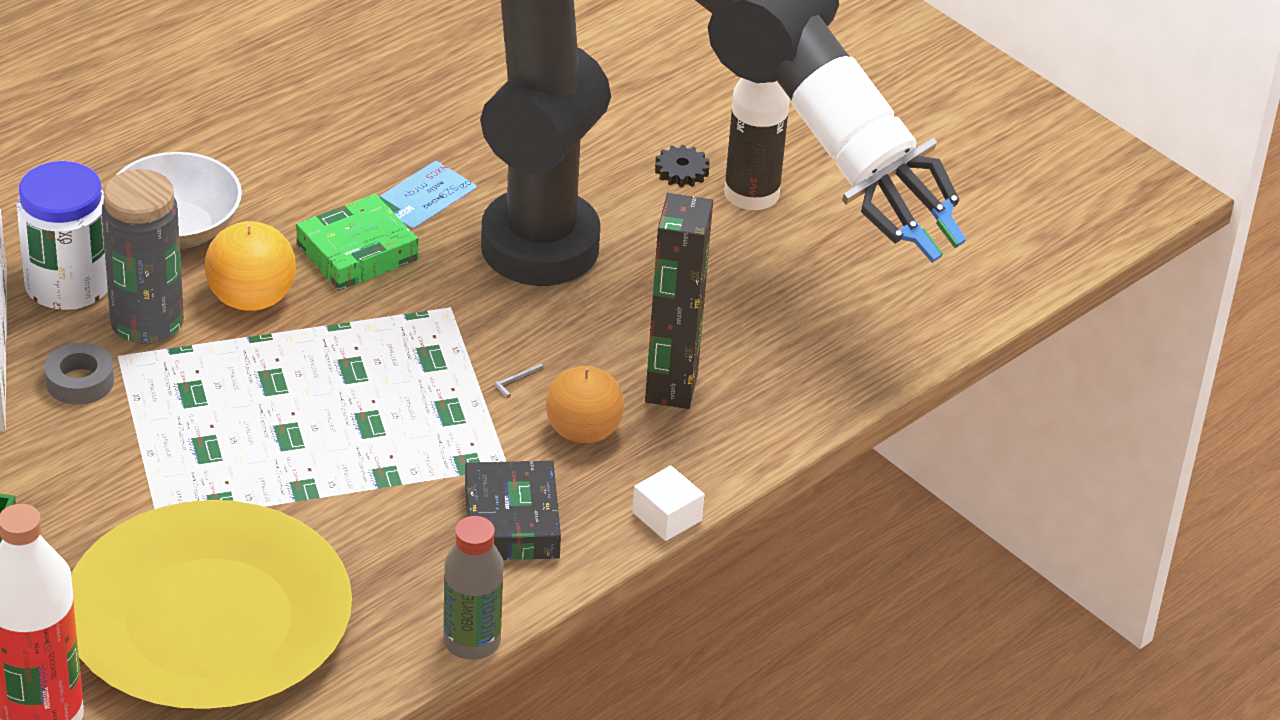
<question>What's the spatial distance between the box located at (357,242) and the gear located at (682,166) in m?</question>
<answer>0.33 m</answer>
<question>i need the depth for the plate located at (209,604)
Answer in m.</question>
<answer>2.58 m</answer>
<question>What distance is the gear located at (682,166) from the camera at in m?</question>
<answer>3.01 m</answer>
<question>How far back from the lens is pixel (196,355) in m?</question>
<answer>2.80 m</answer>
<question>Is the separation between the box located at (357,242) and the camera under 1.2 m? (yes/no)</question>
<answer>No</answer>
<question>I want to know how far pixel (456,453) is from the camera. Answer in m.</question>
<answer>2.72 m</answer>
